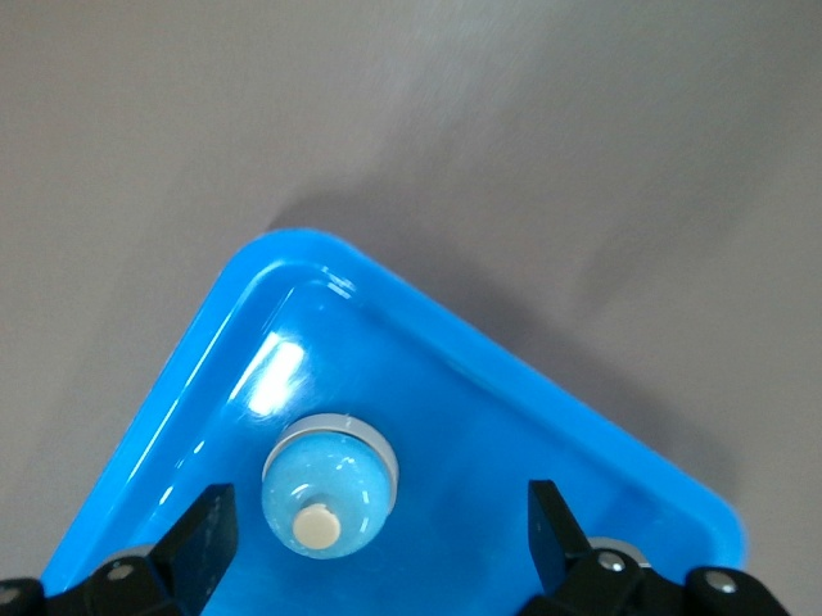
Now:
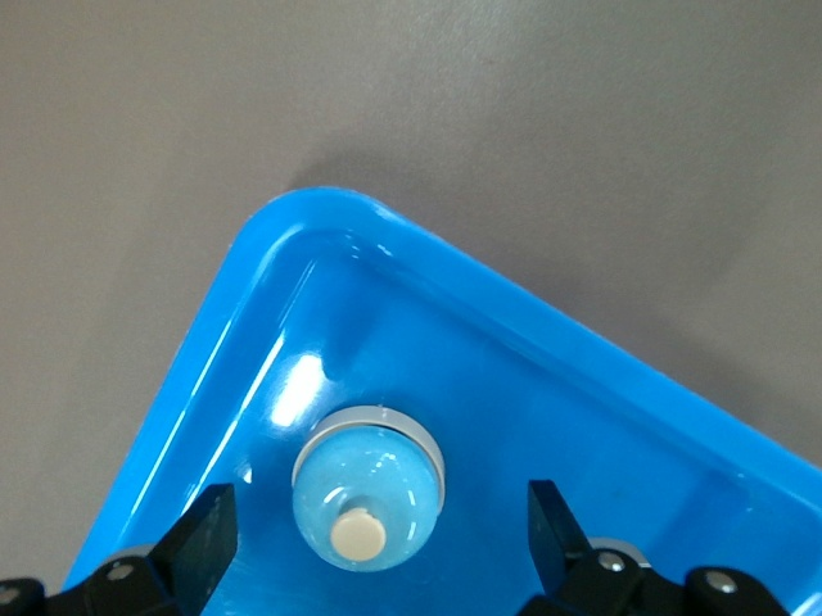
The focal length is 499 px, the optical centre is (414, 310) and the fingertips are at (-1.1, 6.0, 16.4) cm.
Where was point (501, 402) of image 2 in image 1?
[450, 417]
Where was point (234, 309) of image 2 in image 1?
[220, 326]
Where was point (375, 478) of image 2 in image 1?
[335, 479]
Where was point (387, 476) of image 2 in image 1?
[345, 477]
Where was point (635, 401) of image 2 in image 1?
[559, 427]
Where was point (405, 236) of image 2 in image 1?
[373, 277]
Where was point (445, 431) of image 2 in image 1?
[400, 439]
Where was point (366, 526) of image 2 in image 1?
[324, 520]
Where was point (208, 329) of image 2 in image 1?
[197, 342]
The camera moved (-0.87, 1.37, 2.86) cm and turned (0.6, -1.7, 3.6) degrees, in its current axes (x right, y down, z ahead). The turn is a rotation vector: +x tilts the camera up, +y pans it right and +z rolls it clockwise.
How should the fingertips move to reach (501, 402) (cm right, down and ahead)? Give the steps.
Same point in image 1: (450, 417)
Lens distortion: small
Without the rotation = (450, 417) rotated by (-0.6, 1.7, -3.6) degrees = (472, 420)
Disparity in x = 472 - 501 = -29 px
Pixels from centre = 472 - 414 = 58 px
Depth = (focal length * move right - pixels from centre * move ahead) / disparity = (499 * (-0.87) - 58 * 2.86) / (-29) = (-434.13 - 165.88) / (-29) = -600.01 / (-29) = 20.7 cm
Right of the camera = (x - centre x) * depth / focal length = (501 - 414) * 20.7 / 499 = 3.6 cm
Down from the camera = (y - centre y) * depth / focal length = (402 - 310) * 20.7 / 499 = 3.8 cm
From the fingertips = (right, down, depth) - fingertips = (3.6, 3.8, 20.7) - (-1.1, 6.0, 16.4) = (4.7, -2.2, 4.3) cm
Between the fingers? no
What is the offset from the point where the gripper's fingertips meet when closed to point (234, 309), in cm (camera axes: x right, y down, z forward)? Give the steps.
Same point in image 1: (220, 326)
Lens distortion: small
Without the rotation = (220, 326) rotated by (-0.6, 1.7, -3.6) degrees = (238, 343)
Disparity in y = 343 - 309 = 34 px
Pixels from centre = 343 - 310 = 33 px
Depth = (focal length * move down - pixels from centre * move ahead) / disparity = (499 * 1.37 - 33 * 2.86) / 34 = (683.63 - 94.38) / 34 = 589.25 / 34 = 17.3 cm
Right of the camera = (x - centre x) * depth / focal length = (234 - 414) * 17.3 / 499 = -6.2 cm
Down from the camera = (y - centre y) * depth / focal length = (309 - 310) * 17.3 / 499 = 0.0 cm
From the fingertips = (right, down, depth) - fingertips = (-6.2, 0.0, 17.3) - (-1.1, 6.0, 16.4) = (-5.1, -6.0, 0.9) cm
Between the fingers? no
